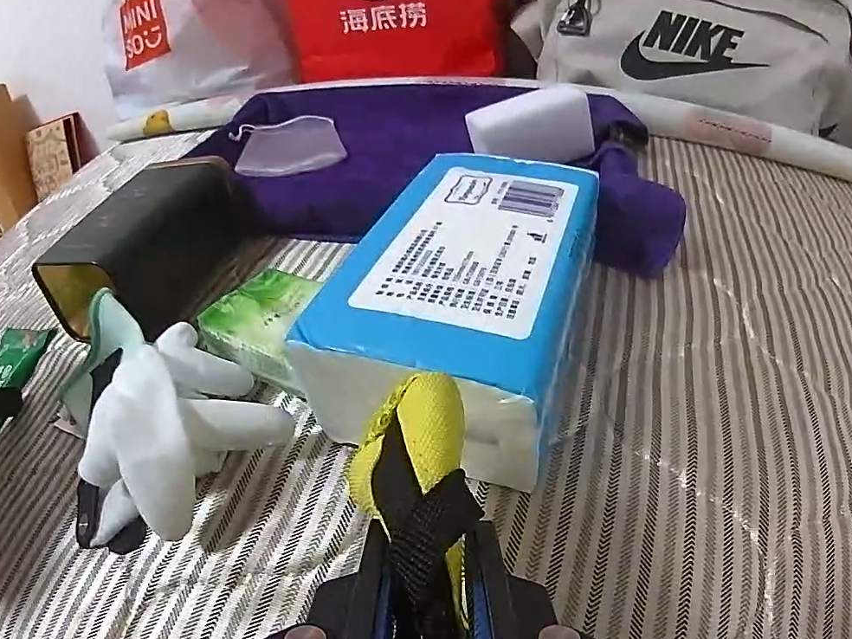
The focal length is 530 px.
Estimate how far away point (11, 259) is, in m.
0.40
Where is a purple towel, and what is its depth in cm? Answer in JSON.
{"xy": [393, 129], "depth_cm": 43.1}
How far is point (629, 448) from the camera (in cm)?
20.6
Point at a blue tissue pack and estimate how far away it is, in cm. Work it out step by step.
Position in the image: (465, 281)
Edges: (324, 285), (570, 332)
Apparent size = √((570 - 324)² + (332 - 285)²) = 250 px
Real size ≈ 9.0 cm
Depth = focal length · real size / apparent size = 530 · 9.0 / 250 = 19.1 cm
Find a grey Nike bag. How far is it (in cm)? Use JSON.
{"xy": [619, 16], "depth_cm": 37.4}
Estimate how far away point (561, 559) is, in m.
0.18
